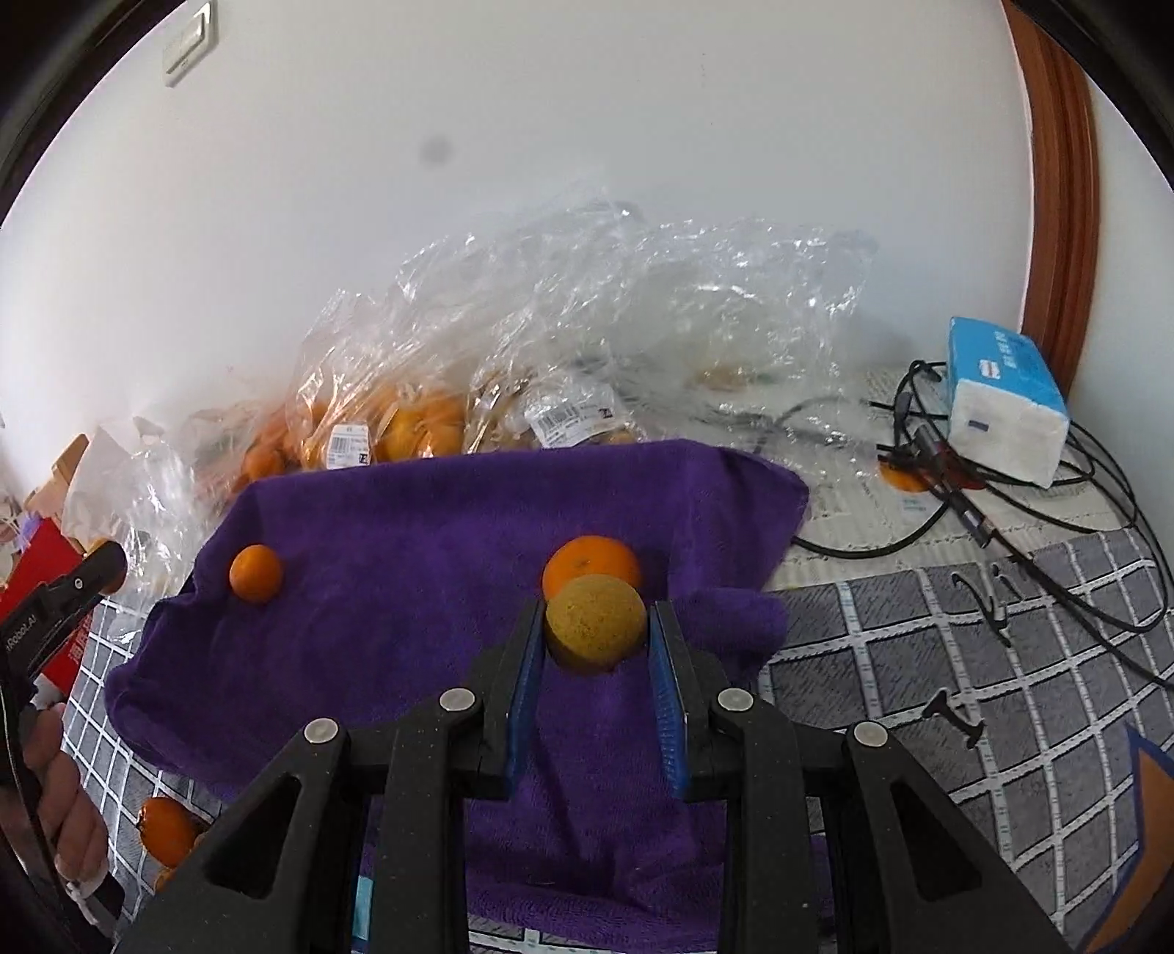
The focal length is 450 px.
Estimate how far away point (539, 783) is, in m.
0.140
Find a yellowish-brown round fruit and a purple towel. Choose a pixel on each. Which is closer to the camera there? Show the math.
Yellowish-brown round fruit: pixel (596, 621), depth ≈ 11.1 cm
Purple towel: pixel (413, 564), depth ≈ 23.5 cm
Compare the depths: 11.1 < 23.5
Answer: yellowish-brown round fruit
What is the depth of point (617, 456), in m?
0.226
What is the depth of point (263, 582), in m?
0.220
